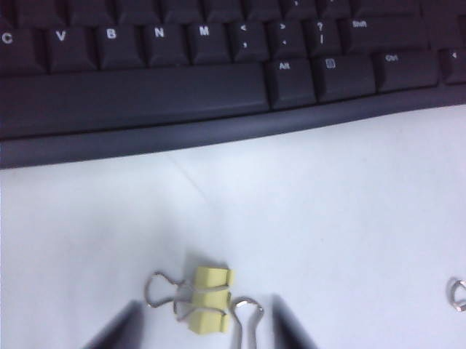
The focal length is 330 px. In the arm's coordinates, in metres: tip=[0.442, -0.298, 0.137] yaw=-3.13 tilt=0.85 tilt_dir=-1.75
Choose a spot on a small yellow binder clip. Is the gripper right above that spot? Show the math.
Small yellow binder clip: pixel (210, 299)
Going straight down, the gripper lands at: (192, 299)
Offset right in the picture ≈ 0.008 m
Offset up in the picture ≈ 0.000 m
Picture right, in the arm's axes = (cos(yaw), sin(yaw)) = (cos(-3.13), sin(-3.13)) = (-1.000, -0.012)
Picture up, in the arm's axes = (-sin(yaw), cos(yaw)) = (0.012, -1.000)
Move = offset right × picture right + offset up × picture up = 0.008 × (-1.000, -0.012) + 0.000 × (0.012, -1.000) = (-0.008, 0.000) m
Target = tip + move = (0.442, -0.298) + (-0.008, 0.000) = (0.434, -0.298) m
Length of the move = √((-0.008)² + 0.000²) = 0.008 m
Lined up (within 0.02 m)? 0.008 < 0.02, so yes
